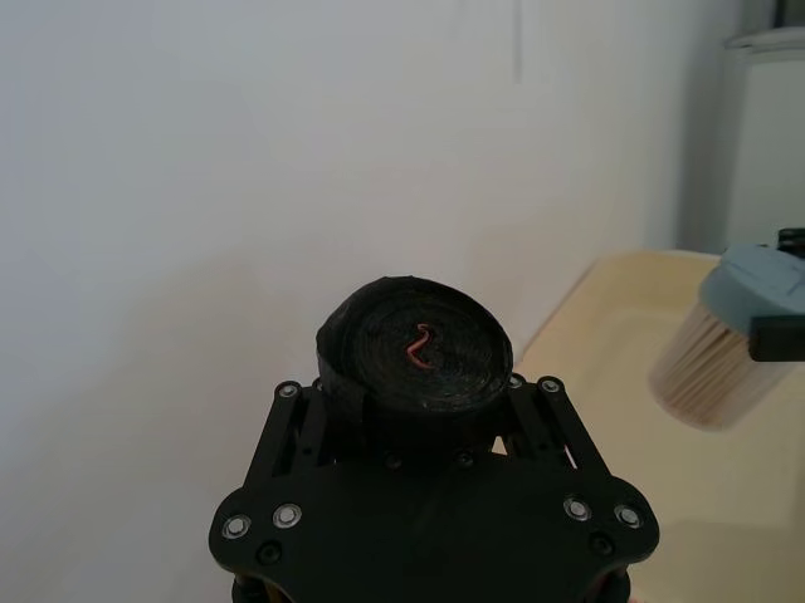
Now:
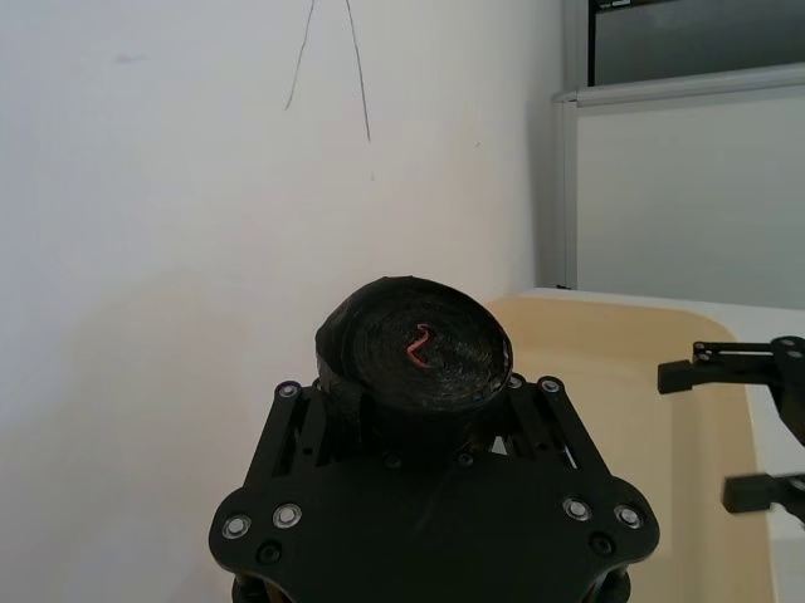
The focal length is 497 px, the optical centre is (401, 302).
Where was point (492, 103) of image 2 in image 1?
[647, 50]
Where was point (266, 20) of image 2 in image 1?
out of view
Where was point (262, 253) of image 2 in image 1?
[410, 182]
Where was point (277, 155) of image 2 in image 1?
[429, 94]
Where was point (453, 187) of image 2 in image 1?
[594, 138]
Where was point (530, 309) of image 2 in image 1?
[664, 268]
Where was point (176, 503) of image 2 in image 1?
hidden
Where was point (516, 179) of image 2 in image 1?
[666, 134]
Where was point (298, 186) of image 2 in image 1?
[445, 124]
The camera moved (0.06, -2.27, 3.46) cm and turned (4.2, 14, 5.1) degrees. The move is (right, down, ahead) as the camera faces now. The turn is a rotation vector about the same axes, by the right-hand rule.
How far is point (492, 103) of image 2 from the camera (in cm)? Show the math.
In image 1: (647, 50)
Lens distortion: small
Corrected for the turn = (647, 50) rotated by (-4.2, -14, -5.1) degrees = (486, 98)
Shift in x = 486 − 492 = -6 px, too small to triangulate
Depth by eye ≈ 62.4 cm
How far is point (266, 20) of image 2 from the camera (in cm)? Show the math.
In image 1: out of view, so can't triangulate
Depth by eye ≈ 26.3 cm
